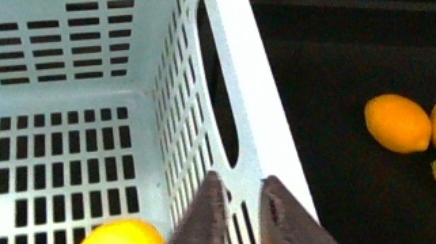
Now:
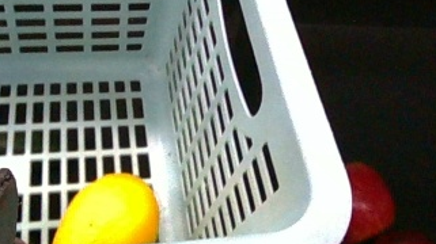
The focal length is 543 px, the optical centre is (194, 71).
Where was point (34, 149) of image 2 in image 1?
[19, 187]
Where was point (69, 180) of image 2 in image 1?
[56, 219]
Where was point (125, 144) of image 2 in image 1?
[113, 176]
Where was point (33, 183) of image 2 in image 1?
[18, 224]
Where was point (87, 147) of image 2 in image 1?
[73, 181]
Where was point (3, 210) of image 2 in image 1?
on the gripper
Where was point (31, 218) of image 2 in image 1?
out of view
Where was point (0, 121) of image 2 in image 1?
out of view
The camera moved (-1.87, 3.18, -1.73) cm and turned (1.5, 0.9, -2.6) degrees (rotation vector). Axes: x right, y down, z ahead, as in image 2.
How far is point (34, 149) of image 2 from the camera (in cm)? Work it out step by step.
In image 1: (19, 187)
Lens distortion: small
Without the rotation = (19, 187) rotated by (-1.5, -0.9, 2.6) degrees = (3, 194)
Parallax in y = 194 - 149 = 45 px
Pixels from centre = 194 - 71 = 123 px
Depth = (focal length * move down - pixels from centre * move ahead) / parallax = (543 * 3.18 - 123 * (-1.73)) / 45 = (1726.74 - (-212.79)) / 45 = 1939.53 / 45 = 43.1 cm
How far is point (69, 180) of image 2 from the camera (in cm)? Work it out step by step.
In image 1: (56, 219)
Lens distortion: small
Without the rotation = (56, 219) rotated by (-1.5, -0.9, 2.6) degrees = (39, 228)
Parallax in y = 228 - 180 = 48 px
Pixels from centre = 228 - 71 = 157 px
Depth = (focal length * move down - pixels from centre * move ahead) / parallax = (543 * 3.18 - 157 * (-1.73)) / 48 = (1726.74 - (-271.61)) / 48 = 1998.35 / 48 = 41.6 cm
